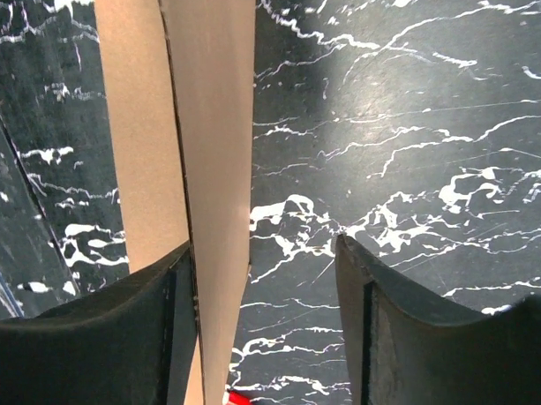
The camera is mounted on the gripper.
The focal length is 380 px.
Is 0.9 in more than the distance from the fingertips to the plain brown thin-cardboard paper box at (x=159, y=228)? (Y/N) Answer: N
